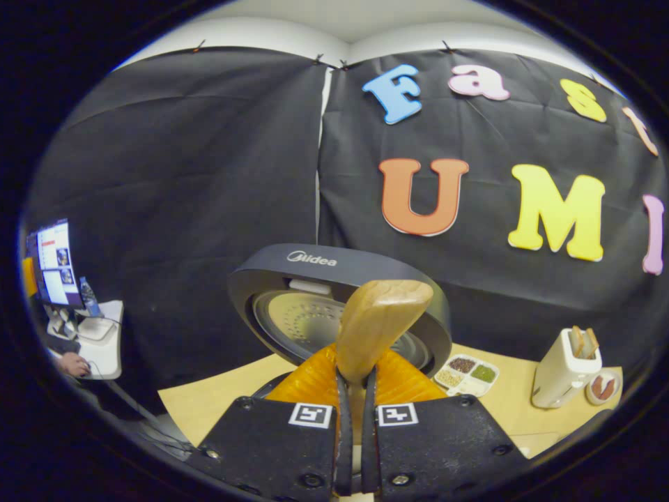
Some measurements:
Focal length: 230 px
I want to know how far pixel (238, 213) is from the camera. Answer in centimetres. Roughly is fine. 76cm
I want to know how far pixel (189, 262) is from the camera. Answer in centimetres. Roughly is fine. 67cm
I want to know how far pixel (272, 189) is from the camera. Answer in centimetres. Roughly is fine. 83cm
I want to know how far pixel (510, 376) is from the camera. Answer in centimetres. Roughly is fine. 35cm
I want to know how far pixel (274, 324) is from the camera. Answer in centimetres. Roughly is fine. 22cm
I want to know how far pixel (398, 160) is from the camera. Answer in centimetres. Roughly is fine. 70cm
